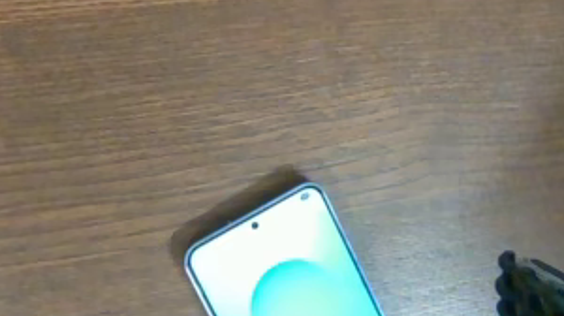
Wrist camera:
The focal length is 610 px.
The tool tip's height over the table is 0.175 meters.
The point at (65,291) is 0.000 meters above the table.
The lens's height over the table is 0.268 meters.
